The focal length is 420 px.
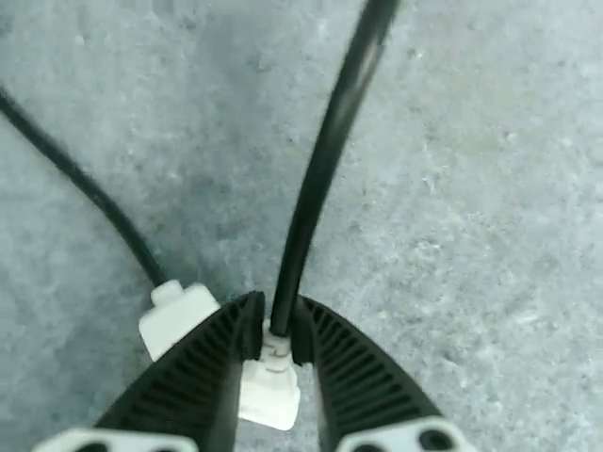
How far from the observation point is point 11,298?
0.164 meters

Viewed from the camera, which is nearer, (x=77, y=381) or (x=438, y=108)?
(x=77, y=381)

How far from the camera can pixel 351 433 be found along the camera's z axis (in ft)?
0.260

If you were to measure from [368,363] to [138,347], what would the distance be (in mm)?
110

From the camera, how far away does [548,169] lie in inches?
9.03

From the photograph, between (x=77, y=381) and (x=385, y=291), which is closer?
(x=77, y=381)

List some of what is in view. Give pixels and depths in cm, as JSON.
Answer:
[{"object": "loose plug", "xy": [180, 319], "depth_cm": 14.4}, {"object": "held plug", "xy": [270, 396], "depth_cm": 12.9}]

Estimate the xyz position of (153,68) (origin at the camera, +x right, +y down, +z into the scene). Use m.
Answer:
(-0.075, -0.074, 0.200)

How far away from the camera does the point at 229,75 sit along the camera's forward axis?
207mm

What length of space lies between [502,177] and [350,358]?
16.2 cm

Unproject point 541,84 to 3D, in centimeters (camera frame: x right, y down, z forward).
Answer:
(13.1, -8.2, 24.5)

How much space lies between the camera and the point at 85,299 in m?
0.169

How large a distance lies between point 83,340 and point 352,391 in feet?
0.407

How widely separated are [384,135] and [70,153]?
0.475 feet

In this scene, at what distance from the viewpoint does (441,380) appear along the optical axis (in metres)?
0.186

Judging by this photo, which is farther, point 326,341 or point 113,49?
point 113,49

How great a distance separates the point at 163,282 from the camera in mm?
172

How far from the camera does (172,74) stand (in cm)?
20.1
